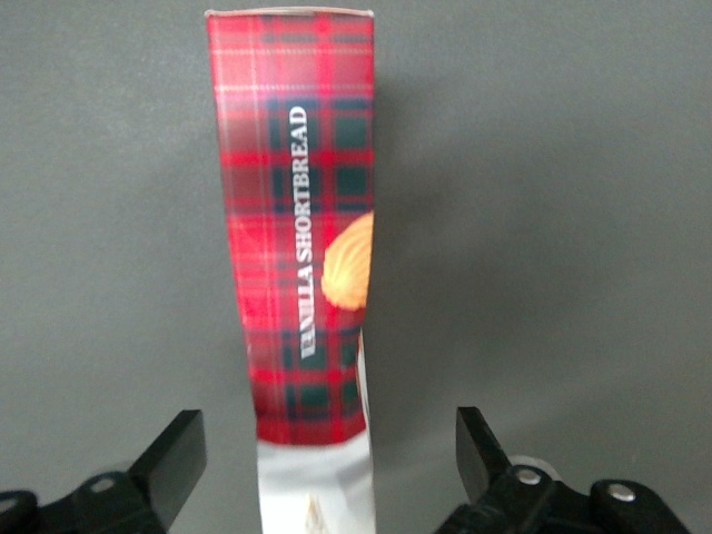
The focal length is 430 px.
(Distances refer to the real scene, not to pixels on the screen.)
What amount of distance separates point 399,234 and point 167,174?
11.7 centimetres

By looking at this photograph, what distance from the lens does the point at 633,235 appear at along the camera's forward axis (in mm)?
232

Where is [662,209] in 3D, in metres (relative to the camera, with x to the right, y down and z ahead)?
(0.162, -0.034, 0.229)

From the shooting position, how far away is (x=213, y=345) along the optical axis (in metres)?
0.232

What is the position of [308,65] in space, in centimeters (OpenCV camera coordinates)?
(-1.3, -5.2, 10.7)

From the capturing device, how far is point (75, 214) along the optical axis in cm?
20.7

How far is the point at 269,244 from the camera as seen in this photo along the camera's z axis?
0.390 ft

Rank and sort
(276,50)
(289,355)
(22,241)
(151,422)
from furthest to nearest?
1. (151,422)
2. (22,241)
3. (289,355)
4. (276,50)

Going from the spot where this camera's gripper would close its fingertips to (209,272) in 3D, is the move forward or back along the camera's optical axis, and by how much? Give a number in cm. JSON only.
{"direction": "forward", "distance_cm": 5.7}

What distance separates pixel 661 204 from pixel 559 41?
0.102 m

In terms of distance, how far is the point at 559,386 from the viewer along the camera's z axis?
0.841 feet

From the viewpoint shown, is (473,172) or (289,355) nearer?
(289,355)

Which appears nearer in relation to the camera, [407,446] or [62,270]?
[62,270]

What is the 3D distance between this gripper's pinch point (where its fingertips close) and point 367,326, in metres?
0.078

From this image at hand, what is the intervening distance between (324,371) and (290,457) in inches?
1.25

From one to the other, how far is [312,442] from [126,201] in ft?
0.490

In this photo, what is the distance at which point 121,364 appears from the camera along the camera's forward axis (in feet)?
0.758

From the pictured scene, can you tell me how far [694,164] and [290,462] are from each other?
24.4 cm

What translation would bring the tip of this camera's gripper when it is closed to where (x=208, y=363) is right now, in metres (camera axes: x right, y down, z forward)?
(-0.070, -0.003, 0.071)

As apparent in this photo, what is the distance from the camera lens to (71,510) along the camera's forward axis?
9.7 cm

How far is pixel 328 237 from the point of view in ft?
0.394

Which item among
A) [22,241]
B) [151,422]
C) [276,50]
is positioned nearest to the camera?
[276,50]

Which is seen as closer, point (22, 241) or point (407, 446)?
point (22, 241)

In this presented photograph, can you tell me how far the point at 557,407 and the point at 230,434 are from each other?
0.196 meters

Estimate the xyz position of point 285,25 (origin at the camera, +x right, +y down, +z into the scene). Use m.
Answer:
(-0.018, -0.059, 0.103)

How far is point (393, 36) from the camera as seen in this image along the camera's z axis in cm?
19.6

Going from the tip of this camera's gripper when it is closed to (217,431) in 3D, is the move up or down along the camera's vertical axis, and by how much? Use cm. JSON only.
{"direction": "down", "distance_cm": 3.9}
